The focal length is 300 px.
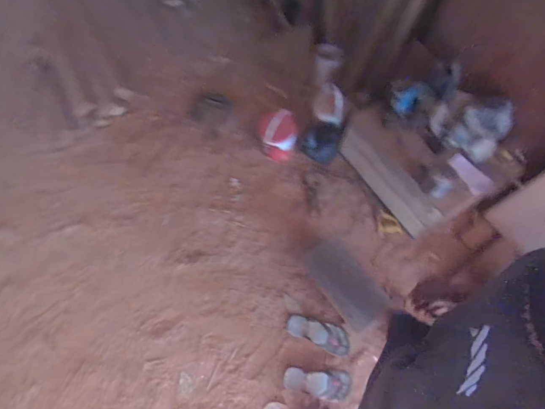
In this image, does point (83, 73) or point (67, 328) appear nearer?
point (67, 328)

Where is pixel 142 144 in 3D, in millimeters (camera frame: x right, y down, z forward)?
(-663, -308, 1528)

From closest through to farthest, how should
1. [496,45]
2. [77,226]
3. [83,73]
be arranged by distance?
[496,45] → [77,226] → [83,73]

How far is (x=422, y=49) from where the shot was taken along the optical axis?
3.897ft

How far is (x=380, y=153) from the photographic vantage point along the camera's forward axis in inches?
56.74

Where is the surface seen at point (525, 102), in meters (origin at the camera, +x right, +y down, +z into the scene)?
(0.985, -0.397, 1.164)

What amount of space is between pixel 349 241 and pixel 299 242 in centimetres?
23.9

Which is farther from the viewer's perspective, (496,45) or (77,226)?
(77,226)

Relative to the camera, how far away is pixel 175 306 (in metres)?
1.253

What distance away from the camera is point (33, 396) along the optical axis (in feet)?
3.636

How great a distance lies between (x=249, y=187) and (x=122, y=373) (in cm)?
93.1

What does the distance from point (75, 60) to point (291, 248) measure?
1.366m

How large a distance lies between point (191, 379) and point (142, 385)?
0.182m

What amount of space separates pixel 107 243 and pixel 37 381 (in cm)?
55.5

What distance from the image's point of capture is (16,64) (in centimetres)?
143.1

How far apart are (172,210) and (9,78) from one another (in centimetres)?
100.2

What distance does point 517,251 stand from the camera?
1281mm

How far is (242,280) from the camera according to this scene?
1306mm

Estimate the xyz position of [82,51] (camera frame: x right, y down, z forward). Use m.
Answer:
(-0.900, -0.725, 1.413)

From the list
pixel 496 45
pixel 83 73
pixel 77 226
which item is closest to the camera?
pixel 496 45

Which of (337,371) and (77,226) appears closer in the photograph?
(337,371)

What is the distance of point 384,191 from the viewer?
1424 millimetres

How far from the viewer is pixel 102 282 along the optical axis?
126.2 cm
